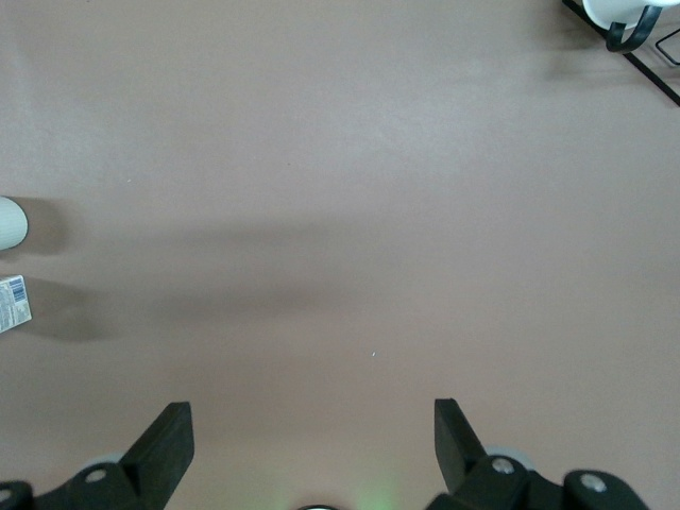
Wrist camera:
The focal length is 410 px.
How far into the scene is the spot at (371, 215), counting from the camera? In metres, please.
0.590 metres.
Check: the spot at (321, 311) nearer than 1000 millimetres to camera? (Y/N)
Y.
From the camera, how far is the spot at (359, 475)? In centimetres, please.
Estimated at 68.3 centimetres.
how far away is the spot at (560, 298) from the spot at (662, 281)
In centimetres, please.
It comes to 15.0 centimetres.
